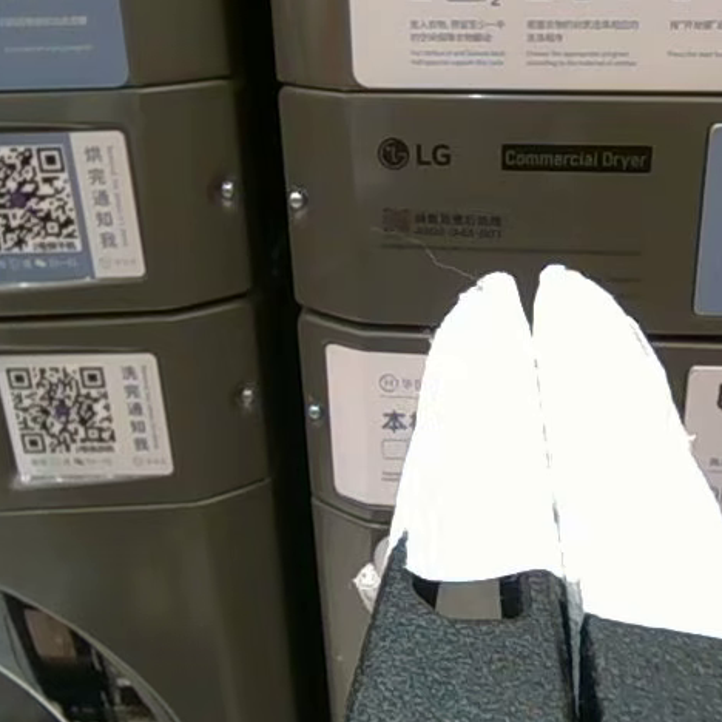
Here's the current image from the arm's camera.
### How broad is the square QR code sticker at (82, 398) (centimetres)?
about 9.6 cm

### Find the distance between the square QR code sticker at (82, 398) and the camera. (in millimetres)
about 618 mm

